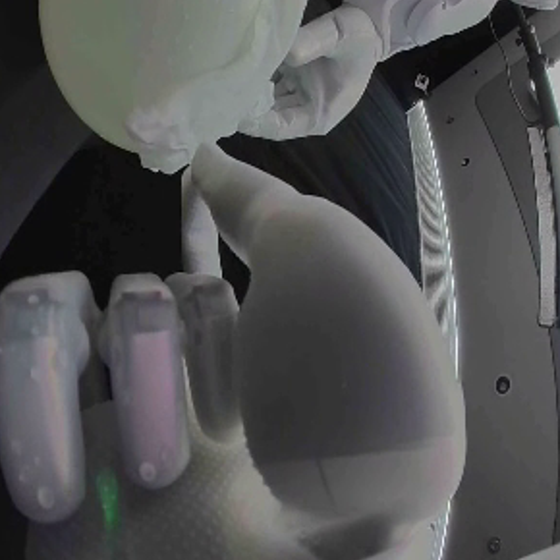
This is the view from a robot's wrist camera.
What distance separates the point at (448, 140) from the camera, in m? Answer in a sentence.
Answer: The point at (448, 140) appears at a camera distance of 1.84 m.
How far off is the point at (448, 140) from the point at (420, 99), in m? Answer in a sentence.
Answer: The point at (420, 99) and the point at (448, 140) are 0.71 m apart.
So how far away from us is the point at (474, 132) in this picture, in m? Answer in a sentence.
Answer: In this image, the depth of the point at (474, 132) is roughly 1.65 m.
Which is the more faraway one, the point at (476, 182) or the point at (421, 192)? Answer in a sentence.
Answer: Between the point at (421, 192) and the point at (476, 182), the one that lies farther from the camera is the point at (421, 192).
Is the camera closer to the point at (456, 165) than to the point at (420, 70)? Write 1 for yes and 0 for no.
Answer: 1
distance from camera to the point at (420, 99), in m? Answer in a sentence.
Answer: In this image, the depth of the point at (420, 99) is roughly 2.27 m.
